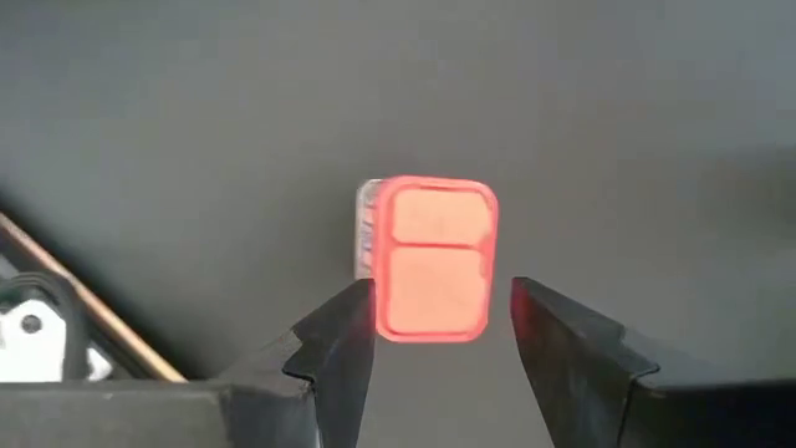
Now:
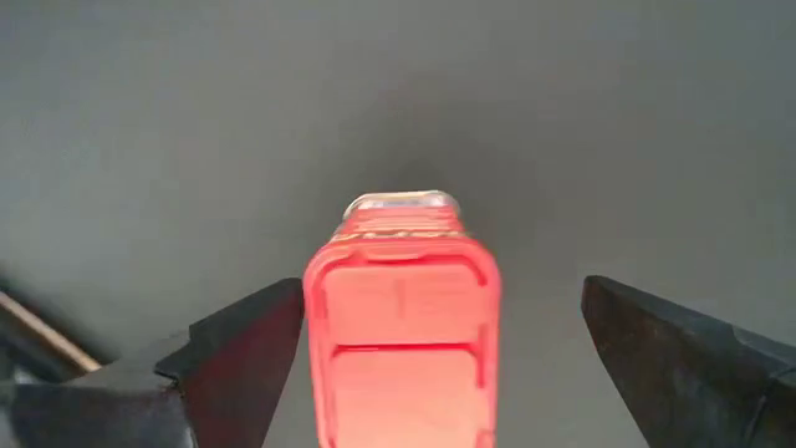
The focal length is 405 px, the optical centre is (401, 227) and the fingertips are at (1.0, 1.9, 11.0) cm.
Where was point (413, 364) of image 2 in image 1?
[442, 258]
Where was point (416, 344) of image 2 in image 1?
[445, 244]
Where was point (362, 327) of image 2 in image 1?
[413, 230]
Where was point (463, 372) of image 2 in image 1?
[472, 265]
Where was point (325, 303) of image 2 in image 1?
[392, 213]
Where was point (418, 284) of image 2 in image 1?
[450, 203]
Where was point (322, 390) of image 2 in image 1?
[382, 274]
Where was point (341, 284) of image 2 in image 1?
[403, 200]
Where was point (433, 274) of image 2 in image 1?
[460, 198]
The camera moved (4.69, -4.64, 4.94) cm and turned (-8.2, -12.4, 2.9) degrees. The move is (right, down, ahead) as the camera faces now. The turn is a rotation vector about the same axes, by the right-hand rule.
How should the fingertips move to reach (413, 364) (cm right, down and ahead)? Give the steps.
In image 1: (442, 258)
Lens distortion: small
Without the rotation = (442, 258) rotated by (8.2, 12.4, -2.9) degrees = (534, 195)
Disparity in y = 195 - 364 = -169 px
Pixels from centre = 195 - 227 = -32 px
Depth = (focal length * move down - pixels from centre * move ahead) / disparity = (405 * (-4.64) - (-32) * 4.94) / (-169) = (-1879.2 - (-158.08)) / (-169) = -1721.12 / (-169) = 10.2 cm
Right of the camera = (x - centre x) * depth / focal length = (413 - 401) * 10.2 / 405 = 0.3 cm
Down from the camera = (y - centre y) * depth / focal length = (364 - 227) * 10.2 / 405 = 3.5 cm
From the fingertips = (right, down, depth) - fingertips = (0.3, 3.5, 10.2) - (1.0, 1.9, 11.0) = (-0.7, 1.6, -0.8) cm
Would closing now pinch that exact spot? maybe
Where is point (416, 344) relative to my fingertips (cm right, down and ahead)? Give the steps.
In image 1: (445, 244)
Lens distortion: small
Without the rotation = (445, 244) rotated by (8.2, 12.4, -2.9) degrees = (537, 180)
Disparity in y = 180 - 344 = -164 px
Pixels from centre = 180 - 227 = -47 px
Depth = (focal length * move down - pixels from centre * move ahead) / disparity = (405 * (-4.64) - (-47) * 4.94) / (-164) = (-1879.2 - (-232.18)) / (-164) = -1647.02 / (-164) = 10.0 cm
Right of the camera = (x - centre x) * depth / focal length = (416 - 401) * 10.0 / 405 = 0.4 cm
Down from the camera = (y - centre y) * depth / focal length = (344 - 227) * 10.0 / 405 = 2.9 cm
From the fingertips = (right, down, depth) - fingertips = (0.4, 2.9, 10.0) - (1.0, 1.9, 11.0) = (-0.6, 1.0, -1.0) cm
Would closing now pinch that exact spot? yes
